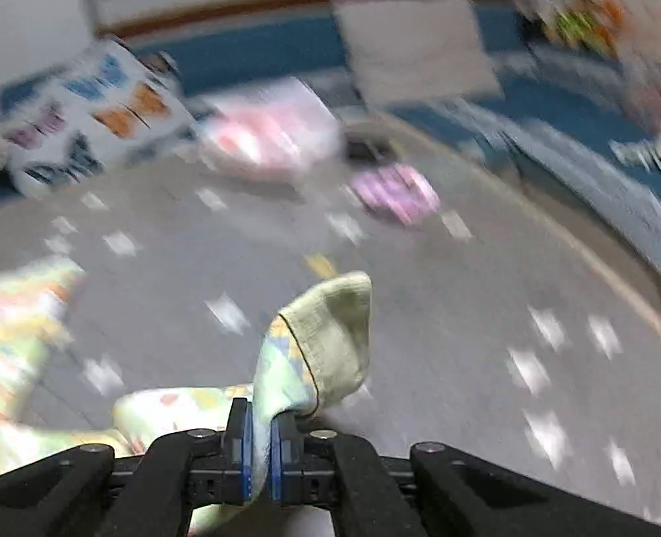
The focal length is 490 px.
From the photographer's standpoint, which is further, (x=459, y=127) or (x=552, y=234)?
(x=459, y=127)

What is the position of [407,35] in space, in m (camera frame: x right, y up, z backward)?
(0.316, 0.884, -1.709)

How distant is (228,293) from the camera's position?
0.318 m

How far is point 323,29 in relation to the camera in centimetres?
173.1

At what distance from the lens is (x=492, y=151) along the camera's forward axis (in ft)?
4.582

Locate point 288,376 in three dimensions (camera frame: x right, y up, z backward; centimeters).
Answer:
(-1.2, -3.2, -14.2)

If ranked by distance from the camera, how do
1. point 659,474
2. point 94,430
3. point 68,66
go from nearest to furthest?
point 659,474
point 94,430
point 68,66

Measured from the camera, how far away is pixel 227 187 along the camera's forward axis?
46.1cm

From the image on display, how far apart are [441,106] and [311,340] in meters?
1.758

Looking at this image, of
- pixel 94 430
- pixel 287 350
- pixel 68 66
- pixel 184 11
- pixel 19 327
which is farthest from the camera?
pixel 184 11

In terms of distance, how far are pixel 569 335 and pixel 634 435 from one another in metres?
0.076

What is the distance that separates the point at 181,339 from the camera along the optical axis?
281 mm

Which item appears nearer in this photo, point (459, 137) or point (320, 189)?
point (320, 189)

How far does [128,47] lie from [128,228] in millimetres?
1420

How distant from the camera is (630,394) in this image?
0.219 metres

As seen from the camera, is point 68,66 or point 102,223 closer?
point 102,223

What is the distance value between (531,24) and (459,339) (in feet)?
7.035

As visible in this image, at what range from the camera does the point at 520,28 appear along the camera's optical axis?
6.292 feet

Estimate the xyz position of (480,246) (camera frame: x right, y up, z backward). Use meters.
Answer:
(0.108, 0.017, -0.342)

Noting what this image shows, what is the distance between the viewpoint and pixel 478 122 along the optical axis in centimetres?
156.6

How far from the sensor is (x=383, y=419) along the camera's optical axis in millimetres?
225

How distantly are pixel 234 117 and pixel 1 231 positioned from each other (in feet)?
0.928

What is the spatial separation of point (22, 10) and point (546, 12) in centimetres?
221.4
